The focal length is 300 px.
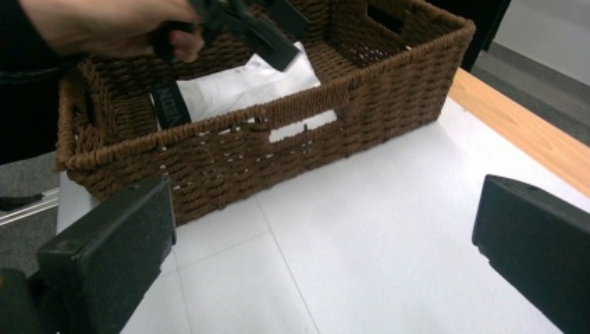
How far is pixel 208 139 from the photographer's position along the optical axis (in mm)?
242

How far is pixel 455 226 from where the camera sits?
0.944 feet

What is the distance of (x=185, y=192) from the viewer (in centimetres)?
27.9

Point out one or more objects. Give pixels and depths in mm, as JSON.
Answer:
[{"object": "white bag", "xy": [240, 86], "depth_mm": 433}]

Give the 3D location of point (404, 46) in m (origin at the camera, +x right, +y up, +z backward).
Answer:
(0.141, 0.154, -0.386)

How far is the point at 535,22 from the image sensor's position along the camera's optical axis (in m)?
1.376

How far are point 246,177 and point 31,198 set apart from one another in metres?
1.236

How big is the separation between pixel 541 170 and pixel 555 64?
147.3cm

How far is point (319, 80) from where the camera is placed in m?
0.448

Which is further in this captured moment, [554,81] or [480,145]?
[554,81]

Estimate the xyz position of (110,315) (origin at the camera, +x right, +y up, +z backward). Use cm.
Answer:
(-3.7, -3.0, -6.0)

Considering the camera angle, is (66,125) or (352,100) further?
(352,100)

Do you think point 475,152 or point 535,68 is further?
point 535,68

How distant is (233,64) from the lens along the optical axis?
0.481 m

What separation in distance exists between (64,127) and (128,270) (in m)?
0.220

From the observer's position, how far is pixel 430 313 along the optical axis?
0.239 m

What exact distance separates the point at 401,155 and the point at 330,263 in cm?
15.7

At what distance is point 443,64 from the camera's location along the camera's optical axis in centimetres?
31.2
